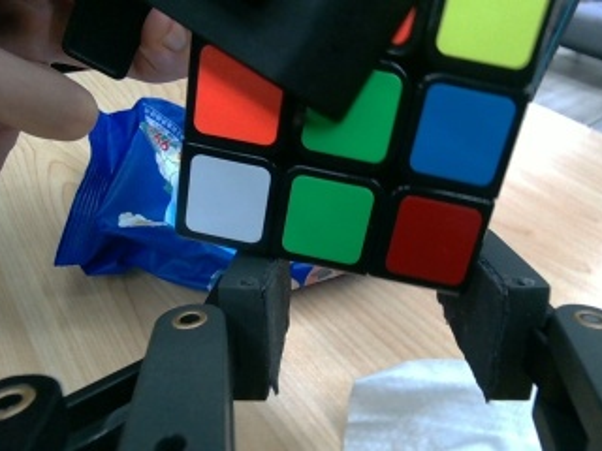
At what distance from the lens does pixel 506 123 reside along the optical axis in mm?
72

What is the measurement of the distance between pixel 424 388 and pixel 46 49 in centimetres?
18.6

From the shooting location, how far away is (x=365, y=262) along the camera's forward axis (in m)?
0.09

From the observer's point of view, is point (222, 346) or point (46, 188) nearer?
point (222, 346)

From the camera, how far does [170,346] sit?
6.3 cm

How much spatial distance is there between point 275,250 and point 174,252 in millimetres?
126

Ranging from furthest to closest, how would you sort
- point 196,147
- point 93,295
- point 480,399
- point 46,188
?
point 46,188
point 93,295
point 480,399
point 196,147

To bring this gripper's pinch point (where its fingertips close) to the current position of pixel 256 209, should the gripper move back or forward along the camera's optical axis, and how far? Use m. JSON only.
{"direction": "back", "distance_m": 0.025}

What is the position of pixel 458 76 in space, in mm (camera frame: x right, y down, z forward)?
(28, -27, 71)

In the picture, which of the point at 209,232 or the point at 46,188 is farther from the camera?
the point at 46,188

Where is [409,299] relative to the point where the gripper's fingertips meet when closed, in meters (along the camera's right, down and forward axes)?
(0.040, 0.031, 0.102)

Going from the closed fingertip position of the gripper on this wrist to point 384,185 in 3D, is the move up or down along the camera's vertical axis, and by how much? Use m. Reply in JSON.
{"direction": "up", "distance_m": 0.017}

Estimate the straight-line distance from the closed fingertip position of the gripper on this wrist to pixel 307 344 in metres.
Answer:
0.09

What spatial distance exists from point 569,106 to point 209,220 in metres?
2.89

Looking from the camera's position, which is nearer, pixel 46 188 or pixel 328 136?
pixel 328 136

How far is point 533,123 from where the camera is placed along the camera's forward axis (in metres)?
0.41

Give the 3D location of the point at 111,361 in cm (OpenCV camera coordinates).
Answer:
(-7.8, 5.7, 17.4)

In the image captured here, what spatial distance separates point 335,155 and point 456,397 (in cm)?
14.1

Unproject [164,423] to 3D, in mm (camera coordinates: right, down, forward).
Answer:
(-16, 23, 49)

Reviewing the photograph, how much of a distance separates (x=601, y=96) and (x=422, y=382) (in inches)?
127.02

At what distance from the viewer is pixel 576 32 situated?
100.51 inches

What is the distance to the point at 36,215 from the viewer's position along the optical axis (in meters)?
0.24

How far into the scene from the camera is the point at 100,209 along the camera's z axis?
18.8 cm

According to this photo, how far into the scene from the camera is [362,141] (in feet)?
0.26

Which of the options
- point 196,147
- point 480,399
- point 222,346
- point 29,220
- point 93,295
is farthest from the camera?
point 29,220

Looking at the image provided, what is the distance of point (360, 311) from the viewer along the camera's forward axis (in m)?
0.20

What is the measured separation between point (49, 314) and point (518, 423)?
210mm
